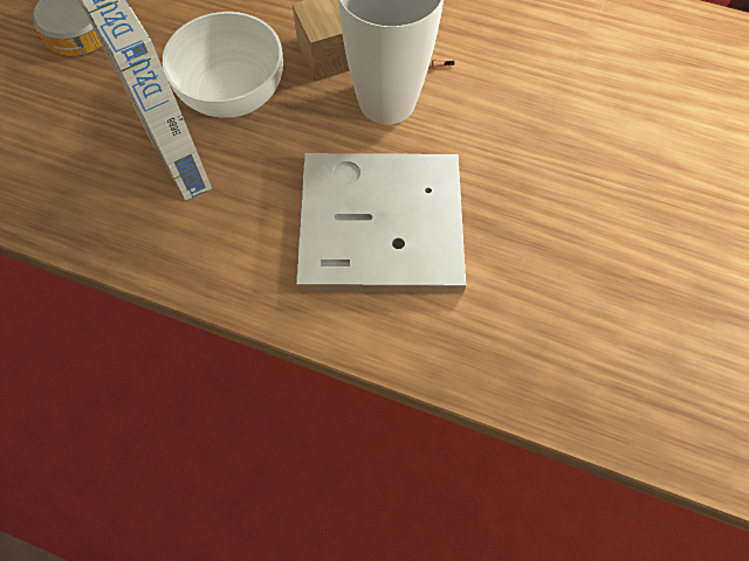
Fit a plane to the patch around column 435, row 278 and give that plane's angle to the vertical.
88 deg
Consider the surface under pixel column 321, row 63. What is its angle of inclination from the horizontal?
90 deg
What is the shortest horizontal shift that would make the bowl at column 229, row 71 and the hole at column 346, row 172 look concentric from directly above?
0.183 m
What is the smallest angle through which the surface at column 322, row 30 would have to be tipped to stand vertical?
90 deg
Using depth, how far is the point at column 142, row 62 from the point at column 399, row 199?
0.274 m
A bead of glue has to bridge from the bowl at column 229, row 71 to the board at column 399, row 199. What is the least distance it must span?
0.074 m
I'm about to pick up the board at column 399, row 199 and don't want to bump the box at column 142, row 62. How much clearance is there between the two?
0.099 m
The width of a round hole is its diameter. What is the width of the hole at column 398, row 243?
0.013 m
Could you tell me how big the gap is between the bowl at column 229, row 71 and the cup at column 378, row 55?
0.073 m
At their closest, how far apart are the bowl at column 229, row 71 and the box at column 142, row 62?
0.014 m
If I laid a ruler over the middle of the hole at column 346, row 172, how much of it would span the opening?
0.030 m
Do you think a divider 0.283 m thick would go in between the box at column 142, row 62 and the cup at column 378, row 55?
no
